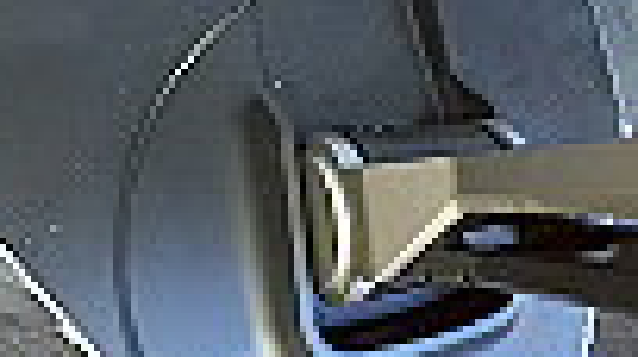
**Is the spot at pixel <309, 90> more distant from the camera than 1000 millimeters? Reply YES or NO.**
NO

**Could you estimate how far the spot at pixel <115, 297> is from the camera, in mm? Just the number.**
429

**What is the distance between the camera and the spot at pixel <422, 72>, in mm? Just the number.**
606

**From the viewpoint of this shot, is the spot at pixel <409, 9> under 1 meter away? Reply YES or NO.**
YES

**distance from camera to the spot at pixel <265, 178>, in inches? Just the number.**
18.7

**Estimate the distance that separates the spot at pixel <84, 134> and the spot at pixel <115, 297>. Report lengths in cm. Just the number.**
12.7

